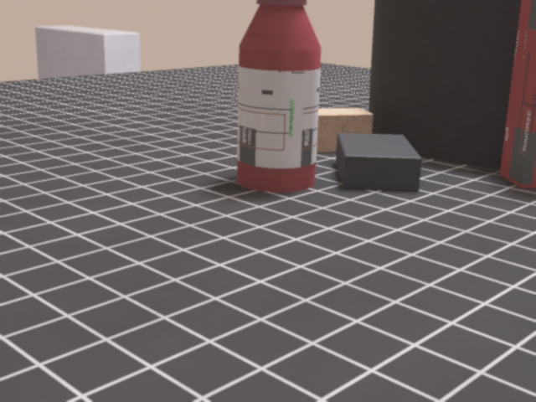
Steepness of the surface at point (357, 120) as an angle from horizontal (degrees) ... 90
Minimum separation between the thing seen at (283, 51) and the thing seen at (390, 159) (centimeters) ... 1.7
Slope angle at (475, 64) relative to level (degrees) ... 89
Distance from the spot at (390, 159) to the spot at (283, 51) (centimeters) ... 9.4
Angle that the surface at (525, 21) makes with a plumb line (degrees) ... 0
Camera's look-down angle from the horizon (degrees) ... 17
